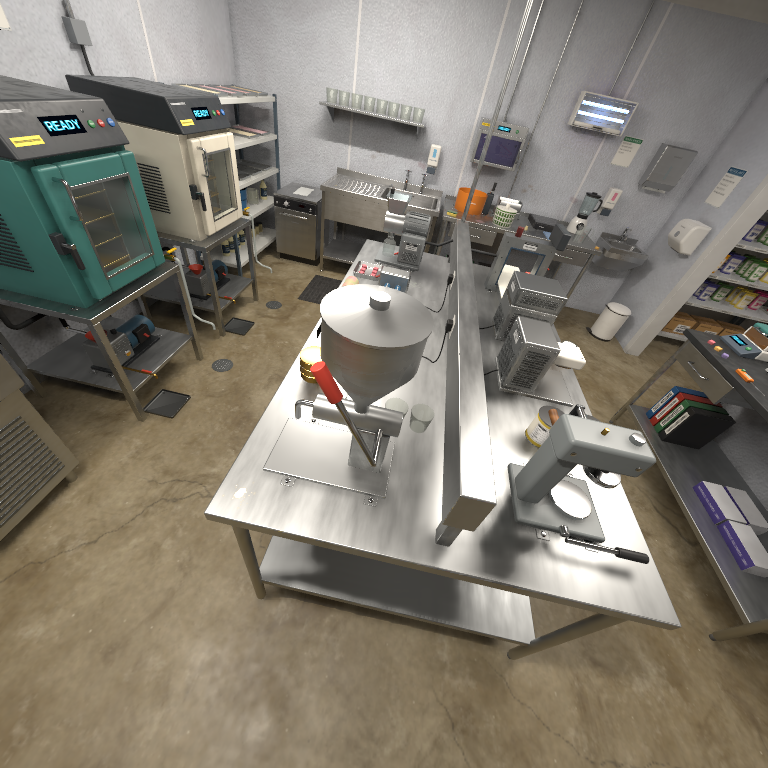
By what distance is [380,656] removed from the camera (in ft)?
4.560

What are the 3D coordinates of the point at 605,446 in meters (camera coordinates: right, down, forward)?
(0.520, 0.147, 0.770)

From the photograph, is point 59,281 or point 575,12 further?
point 575,12

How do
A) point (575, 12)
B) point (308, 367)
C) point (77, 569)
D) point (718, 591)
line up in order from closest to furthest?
point (308, 367) → point (77, 569) → point (718, 591) → point (575, 12)

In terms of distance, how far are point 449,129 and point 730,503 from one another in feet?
12.316

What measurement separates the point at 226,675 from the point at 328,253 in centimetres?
362.2

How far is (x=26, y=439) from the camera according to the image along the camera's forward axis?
1.388m

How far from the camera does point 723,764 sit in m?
1.320

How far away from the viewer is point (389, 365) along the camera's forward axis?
0.612 metres

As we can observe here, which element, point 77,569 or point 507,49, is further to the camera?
point 507,49

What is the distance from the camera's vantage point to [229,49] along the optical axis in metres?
3.091

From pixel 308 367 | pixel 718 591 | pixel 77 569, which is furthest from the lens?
pixel 718 591

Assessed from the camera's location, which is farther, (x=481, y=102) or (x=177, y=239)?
(x=481, y=102)

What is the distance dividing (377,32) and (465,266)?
9.505 ft

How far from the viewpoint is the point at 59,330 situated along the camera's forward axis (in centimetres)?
214.3

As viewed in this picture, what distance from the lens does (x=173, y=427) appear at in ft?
6.642

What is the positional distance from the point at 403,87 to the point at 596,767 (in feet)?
15.452

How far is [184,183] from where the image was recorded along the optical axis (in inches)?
79.62

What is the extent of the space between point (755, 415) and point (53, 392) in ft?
15.132

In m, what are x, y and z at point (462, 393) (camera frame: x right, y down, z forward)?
(0.219, 0.026, 0.914)

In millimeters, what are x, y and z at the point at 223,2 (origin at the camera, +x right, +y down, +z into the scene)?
(-1409, -3350, 2883)

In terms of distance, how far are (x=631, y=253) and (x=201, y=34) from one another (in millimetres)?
4422

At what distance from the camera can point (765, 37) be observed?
2584 mm
